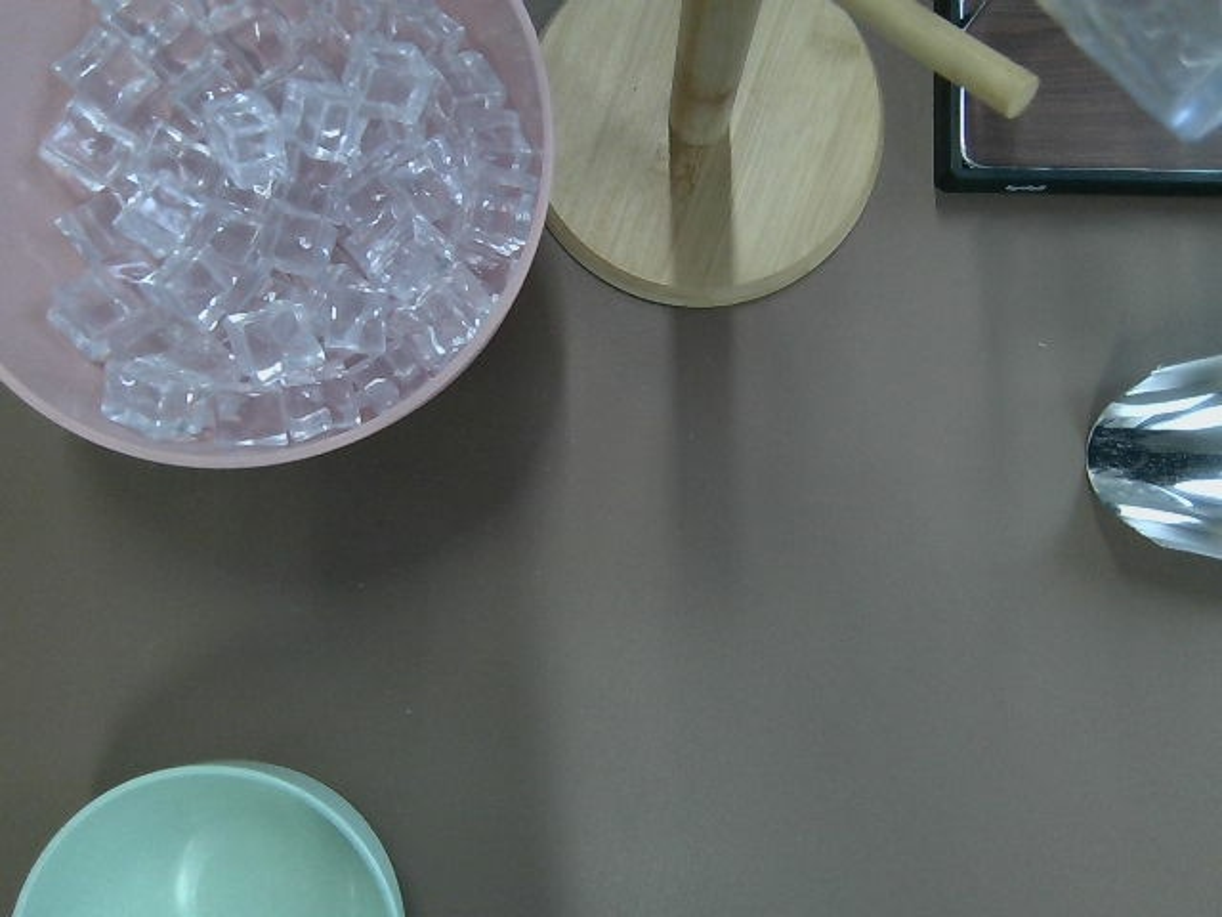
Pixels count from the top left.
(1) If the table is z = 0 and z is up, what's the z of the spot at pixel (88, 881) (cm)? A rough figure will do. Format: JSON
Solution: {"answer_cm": 3}
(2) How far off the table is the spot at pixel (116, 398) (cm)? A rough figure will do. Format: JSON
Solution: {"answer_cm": 8}
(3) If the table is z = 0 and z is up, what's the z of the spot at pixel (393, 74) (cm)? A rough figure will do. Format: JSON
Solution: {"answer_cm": 6}
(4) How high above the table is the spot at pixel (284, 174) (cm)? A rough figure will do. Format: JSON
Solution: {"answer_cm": 5}
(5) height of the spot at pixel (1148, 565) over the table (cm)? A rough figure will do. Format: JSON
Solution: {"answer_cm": 0}
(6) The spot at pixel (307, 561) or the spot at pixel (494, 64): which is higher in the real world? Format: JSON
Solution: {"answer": "spot at pixel (494, 64)"}
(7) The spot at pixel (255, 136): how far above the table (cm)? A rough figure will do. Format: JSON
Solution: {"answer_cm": 5}
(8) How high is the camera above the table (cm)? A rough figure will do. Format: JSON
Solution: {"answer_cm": 36}
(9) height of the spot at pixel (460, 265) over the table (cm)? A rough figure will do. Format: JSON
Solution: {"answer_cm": 7}
